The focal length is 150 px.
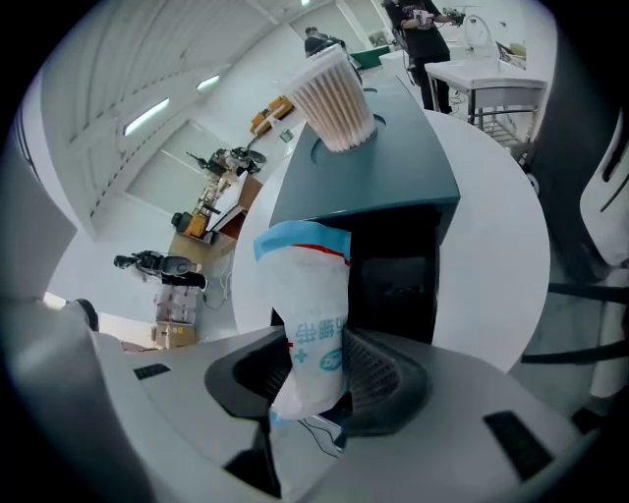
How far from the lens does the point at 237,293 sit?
287mm

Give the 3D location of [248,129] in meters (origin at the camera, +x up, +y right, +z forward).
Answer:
(4.789, -2.653, 4.414)

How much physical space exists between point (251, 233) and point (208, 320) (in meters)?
2.52

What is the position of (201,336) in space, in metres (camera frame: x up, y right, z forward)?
(-1.384, -1.928, 1.928)

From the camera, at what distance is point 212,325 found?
6.046 ft

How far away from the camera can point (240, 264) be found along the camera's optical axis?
0.31 m

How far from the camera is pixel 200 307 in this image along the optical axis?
2217mm

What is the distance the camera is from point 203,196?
3.40 metres

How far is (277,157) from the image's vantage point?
3.00m

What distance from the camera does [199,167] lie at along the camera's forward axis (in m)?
3.34

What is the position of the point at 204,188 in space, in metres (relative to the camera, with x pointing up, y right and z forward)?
(1.914, -3.269, 3.518)

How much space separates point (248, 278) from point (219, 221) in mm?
1307

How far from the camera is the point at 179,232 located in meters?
2.71

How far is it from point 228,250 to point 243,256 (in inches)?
96.44

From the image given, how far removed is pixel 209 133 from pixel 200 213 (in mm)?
3256

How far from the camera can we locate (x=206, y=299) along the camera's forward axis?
7.140 feet
